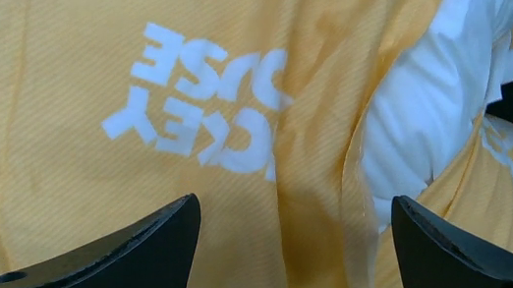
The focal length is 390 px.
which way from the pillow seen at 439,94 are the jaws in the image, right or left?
left

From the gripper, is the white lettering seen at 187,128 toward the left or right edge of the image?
left

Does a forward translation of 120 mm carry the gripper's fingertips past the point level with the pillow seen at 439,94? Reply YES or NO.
YES

